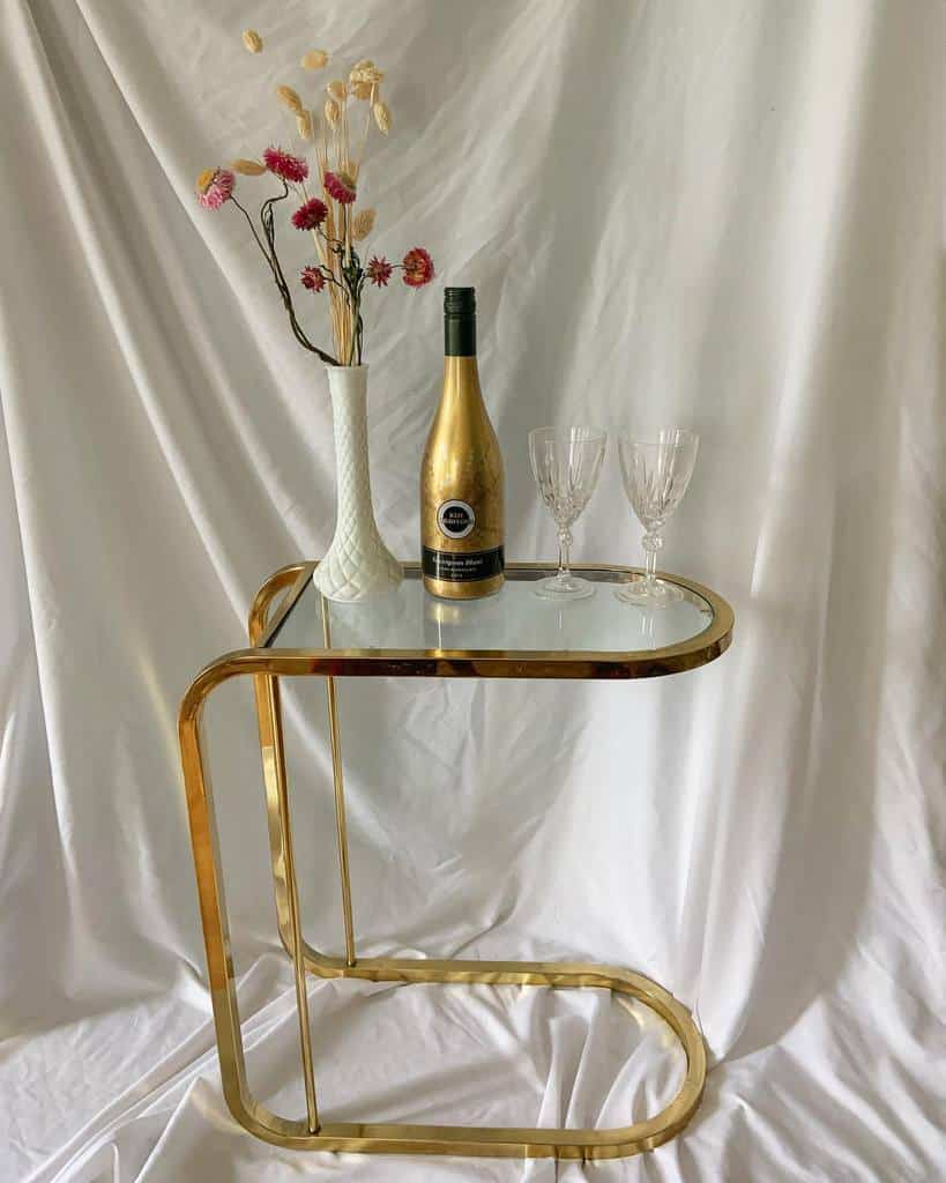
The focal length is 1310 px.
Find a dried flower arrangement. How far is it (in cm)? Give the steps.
Position in the image: (325, 208)
Edges: (303, 57), (345, 364)
Apparent span = sqrt((345 - 303)^2 + (364 - 57)^2) = 310 px
Real span: about 28.7 cm
Distance from the camera = focal length * real span / apparent span = 1310 * 28.7 / 310 = 121.3 cm
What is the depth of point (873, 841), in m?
1.40
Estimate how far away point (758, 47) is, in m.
1.23
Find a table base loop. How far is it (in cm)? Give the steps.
Position in the image: (498, 1133)
Edges: (229, 1098), (704, 1055)
Apparent span = sqrt((704 - 229)^2 + (1098 - 1055)^2) = 477 px
Real span: about 48.9 cm
Distance from the camera = focal length * real span / apparent span = 1310 * 48.9 / 477 = 134.3 cm
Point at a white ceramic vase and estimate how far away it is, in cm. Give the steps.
Position in the image: (352, 500)
Edges: (348, 365), (359, 597)
Apparent span = sqrt((359 - 348)^2 + (597 - 365)^2) = 232 px
Real span: about 22.7 cm
Distance from the camera = focal length * real span / apparent span = 1310 * 22.7 / 232 = 128.2 cm
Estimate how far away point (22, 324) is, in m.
1.36
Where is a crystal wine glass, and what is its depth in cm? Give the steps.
Position in the image: (654, 503)
Edges: (647, 607), (665, 428)
Apparent span = sqrt((665 - 647)^2 + (607 - 428)^2) = 180 px
Real span: about 17.5 cm
Distance from the camera = focal length * real span / apparent span = 1310 * 17.5 / 180 = 127.4 cm
